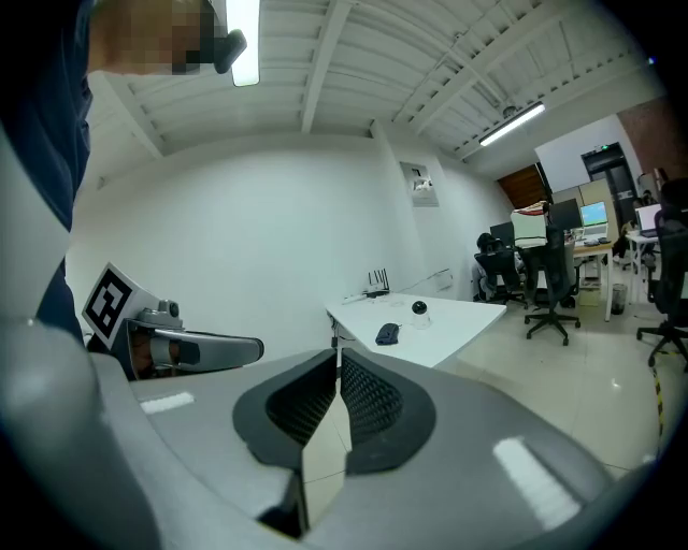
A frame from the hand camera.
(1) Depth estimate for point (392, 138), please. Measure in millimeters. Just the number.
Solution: 1652
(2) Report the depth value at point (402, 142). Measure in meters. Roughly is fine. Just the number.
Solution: 1.69
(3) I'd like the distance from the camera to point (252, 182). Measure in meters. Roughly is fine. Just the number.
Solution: 1.31
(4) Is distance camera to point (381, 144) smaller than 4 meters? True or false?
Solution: true
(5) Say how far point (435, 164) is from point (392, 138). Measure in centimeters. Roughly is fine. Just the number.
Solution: 73
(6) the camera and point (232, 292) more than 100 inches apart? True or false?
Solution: false
